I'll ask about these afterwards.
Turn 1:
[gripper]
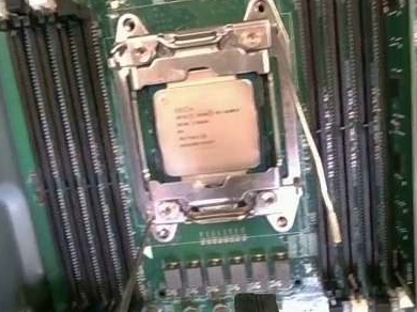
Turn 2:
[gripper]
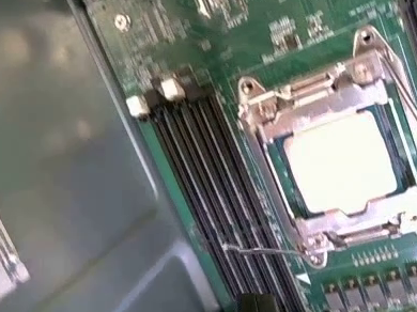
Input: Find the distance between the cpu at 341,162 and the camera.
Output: 18.9cm
